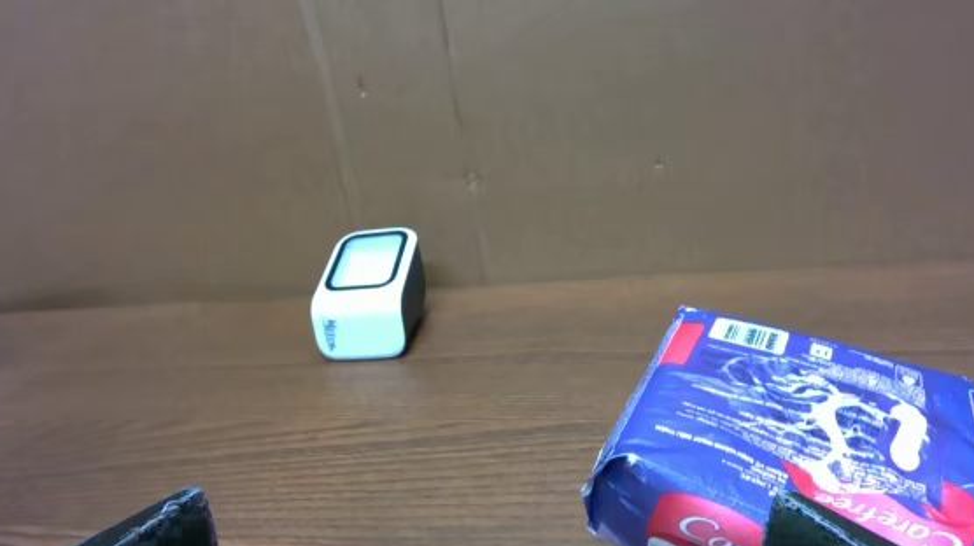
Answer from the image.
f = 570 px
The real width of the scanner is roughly 4.3 inches.
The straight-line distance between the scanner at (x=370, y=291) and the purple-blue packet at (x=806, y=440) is 15.5 inches.
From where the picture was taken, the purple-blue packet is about 8.3 inches away.
